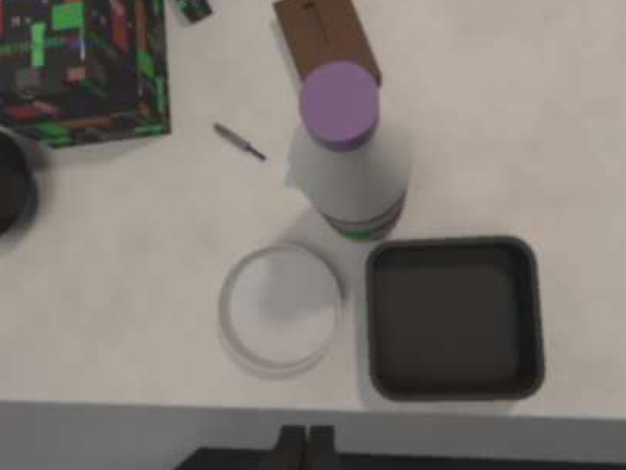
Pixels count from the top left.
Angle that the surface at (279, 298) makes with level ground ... 0 degrees
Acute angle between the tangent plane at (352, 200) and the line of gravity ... 25 degrees
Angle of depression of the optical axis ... 78 degrees
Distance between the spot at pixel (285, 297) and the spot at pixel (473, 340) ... 15 centimeters
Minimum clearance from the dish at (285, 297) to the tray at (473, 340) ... 2 centimeters
